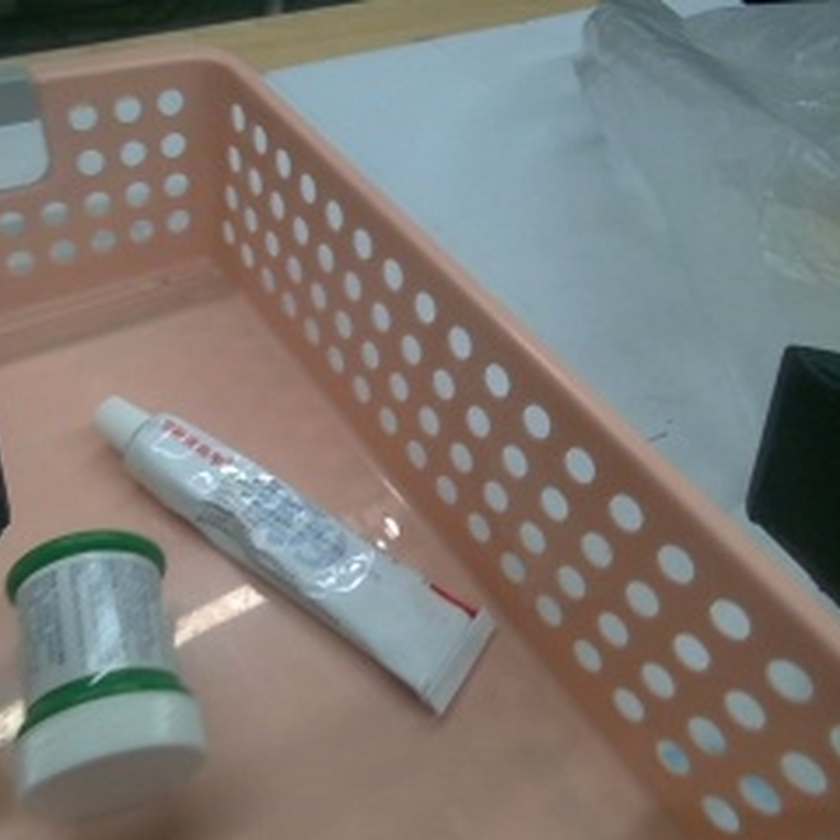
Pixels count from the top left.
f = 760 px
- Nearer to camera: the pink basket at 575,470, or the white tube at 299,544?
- the pink basket
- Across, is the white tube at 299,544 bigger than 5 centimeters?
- no
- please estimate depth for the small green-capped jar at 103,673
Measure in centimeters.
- approx. 16.0 centimeters
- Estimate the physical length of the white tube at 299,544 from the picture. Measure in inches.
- approx. 5.2 inches
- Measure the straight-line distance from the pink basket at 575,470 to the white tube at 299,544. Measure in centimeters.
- approx. 8.0 centimeters
